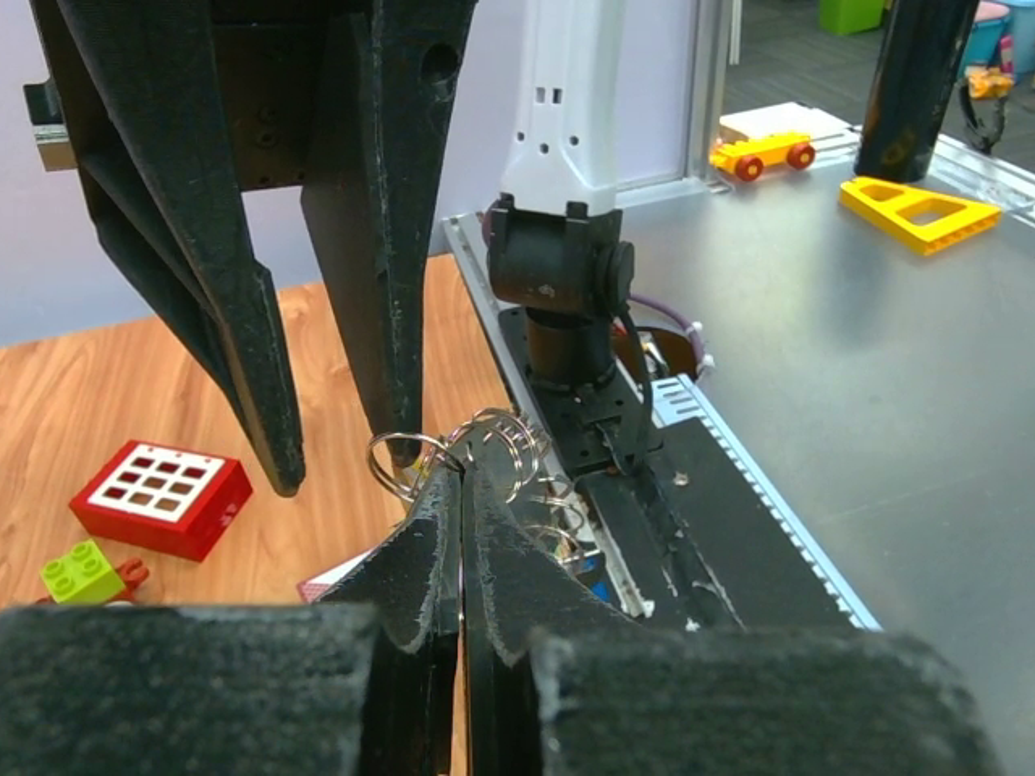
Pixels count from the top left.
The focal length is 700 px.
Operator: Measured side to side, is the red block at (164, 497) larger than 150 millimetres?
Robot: no
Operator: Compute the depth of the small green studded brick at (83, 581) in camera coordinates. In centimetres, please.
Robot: From where the picture was taken, the small green studded brick at (83, 581) is about 38.8 centimetres away.
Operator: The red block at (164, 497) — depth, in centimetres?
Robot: The z-distance from the camera to the red block at (164, 497) is 44.9 centimetres.
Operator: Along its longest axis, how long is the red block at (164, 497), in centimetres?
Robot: The estimate for the length of the red block at (164, 497) is 10.0 centimetres.
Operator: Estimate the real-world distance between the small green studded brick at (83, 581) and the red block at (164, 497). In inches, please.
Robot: The distance from the small green studded brick at (83, 581) to the red block at (164, 497) is 2.9 inches.
